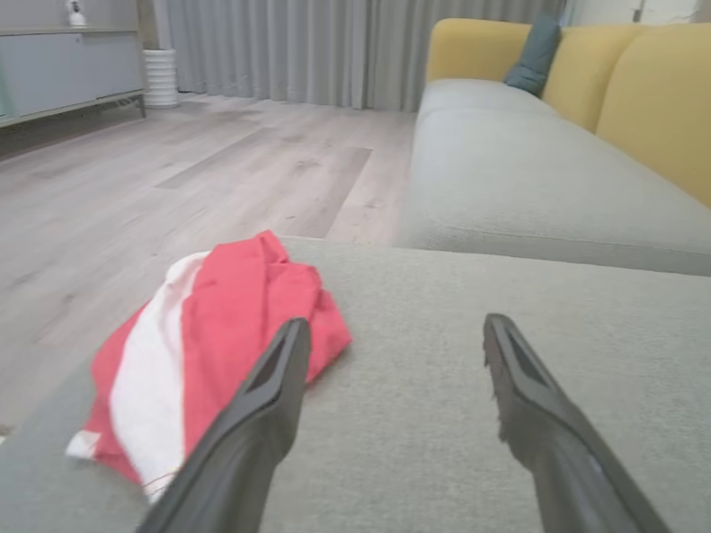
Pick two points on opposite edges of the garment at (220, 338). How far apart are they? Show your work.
Actual size ≈ 19.7 cm
Opposite edges: (69, 453), (314, 268)
Size in the image = sqrt((314 - 69)^2 + (453 - 268)^2) = 307 px
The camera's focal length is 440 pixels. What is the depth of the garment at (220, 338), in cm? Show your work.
Distance from the camera = focal length * actual size / size in the image = 440 * 19.7 / 307 = 28.2 cm
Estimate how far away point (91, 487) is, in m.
0.228
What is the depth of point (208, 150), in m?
2.187
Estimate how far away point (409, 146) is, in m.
2.604
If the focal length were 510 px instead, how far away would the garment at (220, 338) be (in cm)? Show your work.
Distance from the camera = focal length * actual size / size in the image = 510 * 19.7 / 307 = 32.7 cm
